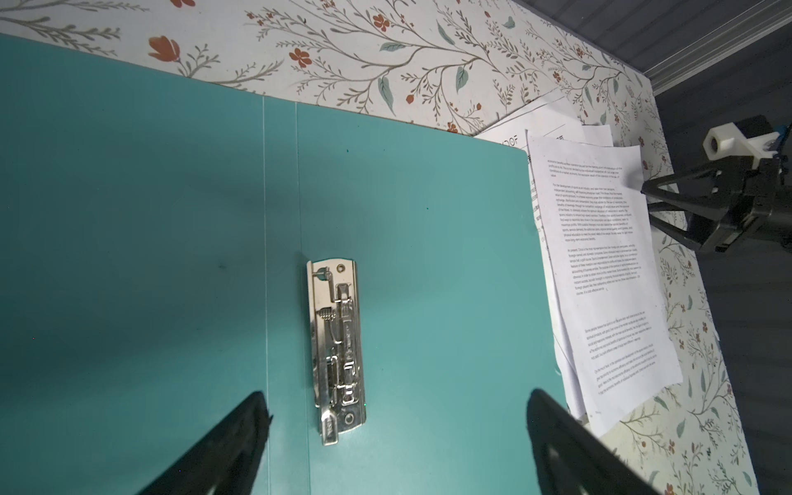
Copying the photo's arrangement of the metal clip and the teal folder onto a shelf, which side would the metal clip occupy, right or left?
[1] right
[2] left
Answer: [1] right
Suppose you stand behind the camera facing the same way. Which shoulder, left or right, is the teal folder farther from?
[1] right
[2] left
Answer: [1] right
If the photo is revealed on screen with an upward wipe, which of the teal folder or the metal clip shows up first?
[1] the metal clip
[2] the teal folder
Answer: [1] the metal clip
